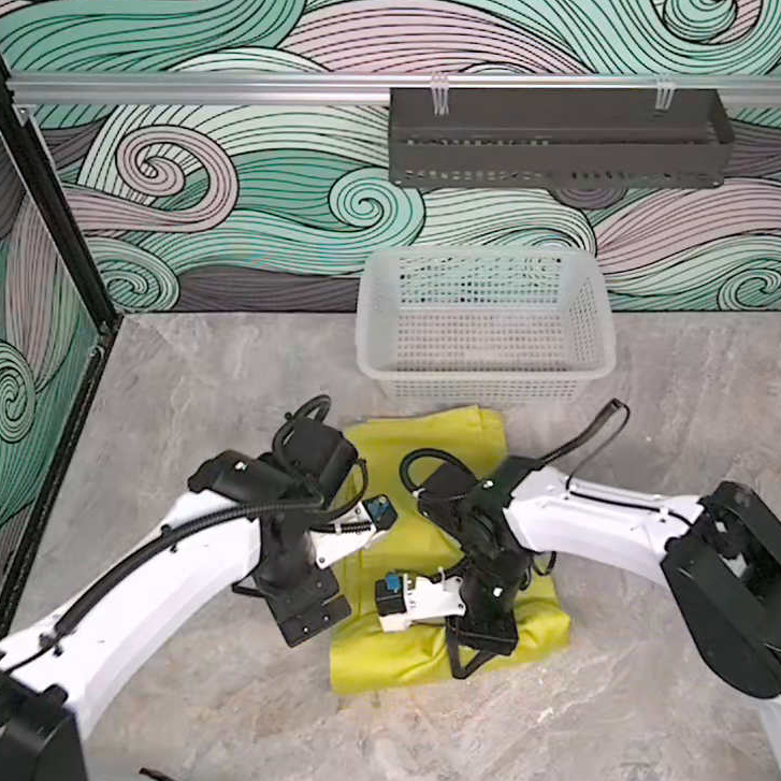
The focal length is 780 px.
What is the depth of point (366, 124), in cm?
102.7
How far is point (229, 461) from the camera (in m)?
0.605
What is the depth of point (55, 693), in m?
0.428
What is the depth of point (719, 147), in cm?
93.1
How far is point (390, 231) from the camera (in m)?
1.163
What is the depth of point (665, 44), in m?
0.949
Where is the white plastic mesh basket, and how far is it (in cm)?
(528, 320), 121.5 cm
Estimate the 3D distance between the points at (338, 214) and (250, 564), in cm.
69.0
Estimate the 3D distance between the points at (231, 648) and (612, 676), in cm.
43.4
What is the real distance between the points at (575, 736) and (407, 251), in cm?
70.3
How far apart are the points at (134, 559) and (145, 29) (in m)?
0.705
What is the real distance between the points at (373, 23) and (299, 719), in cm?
80.5
